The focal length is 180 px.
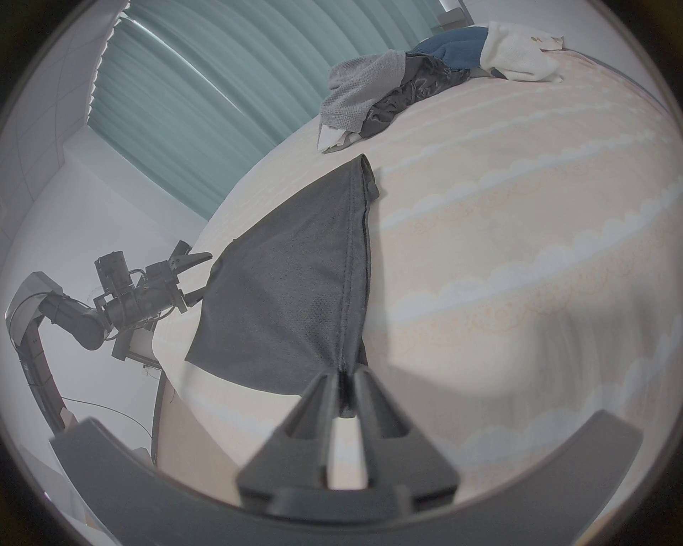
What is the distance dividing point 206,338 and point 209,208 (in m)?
2.633

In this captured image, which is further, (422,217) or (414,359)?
(422,217)

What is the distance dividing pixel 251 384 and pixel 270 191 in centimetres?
43.0

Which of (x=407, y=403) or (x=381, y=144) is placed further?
(x=381, y=144)

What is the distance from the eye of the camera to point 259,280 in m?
0.180

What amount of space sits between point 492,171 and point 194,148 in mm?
2352

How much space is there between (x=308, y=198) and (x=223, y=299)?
16.9 centimetres

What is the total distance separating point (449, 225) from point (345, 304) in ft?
0.284

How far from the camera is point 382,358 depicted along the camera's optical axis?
0.096 meters

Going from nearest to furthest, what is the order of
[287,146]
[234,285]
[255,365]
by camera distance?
[255,365]
[234,285]
[287,146]

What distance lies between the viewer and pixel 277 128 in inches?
50.19

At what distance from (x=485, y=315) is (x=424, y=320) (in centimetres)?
3.1

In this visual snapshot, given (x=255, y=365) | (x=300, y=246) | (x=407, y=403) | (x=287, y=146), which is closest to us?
(x=407, y=403)

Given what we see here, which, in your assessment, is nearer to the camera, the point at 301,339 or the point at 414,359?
the point at 414,359

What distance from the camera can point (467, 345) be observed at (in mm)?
74

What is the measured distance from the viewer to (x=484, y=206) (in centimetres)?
10.1

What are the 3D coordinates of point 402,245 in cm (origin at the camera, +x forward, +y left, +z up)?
(12.6, -4.4, 2.0)

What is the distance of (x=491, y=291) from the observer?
7.9cm

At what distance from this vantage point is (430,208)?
0.126 metres

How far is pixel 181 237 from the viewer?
6.412 ft

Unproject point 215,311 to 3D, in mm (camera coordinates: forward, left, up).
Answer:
(217, 168, -51)

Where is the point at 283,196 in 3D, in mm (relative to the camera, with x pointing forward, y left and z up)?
(337, 112, 150)

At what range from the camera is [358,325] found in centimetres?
10.4
